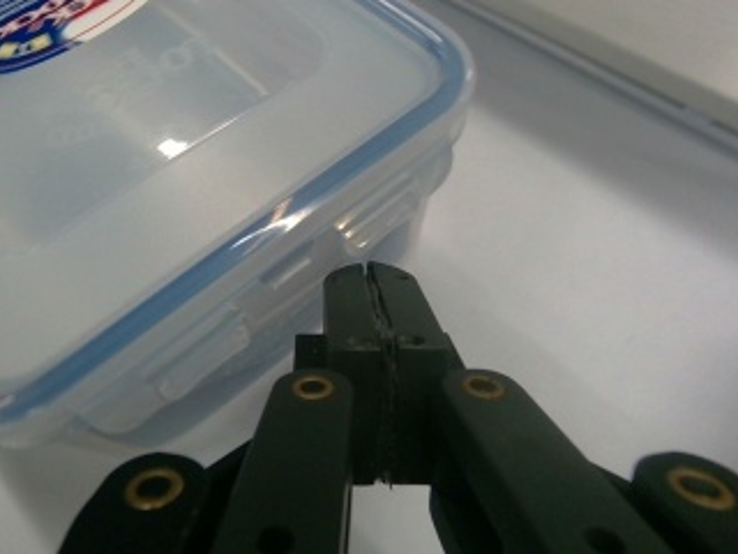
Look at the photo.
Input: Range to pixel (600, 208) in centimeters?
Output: 17.4 cm
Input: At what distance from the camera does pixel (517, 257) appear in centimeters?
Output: 16.5 cm
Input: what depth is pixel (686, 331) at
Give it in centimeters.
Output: 15.5 cm
